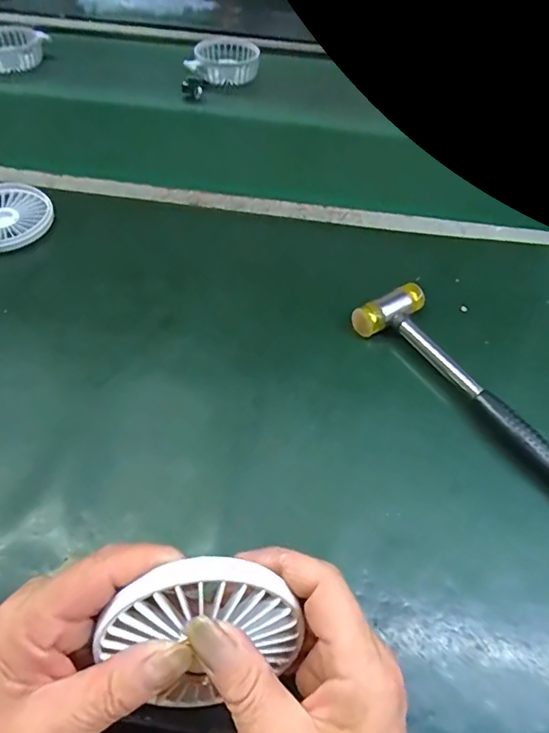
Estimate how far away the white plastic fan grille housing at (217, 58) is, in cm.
70.7
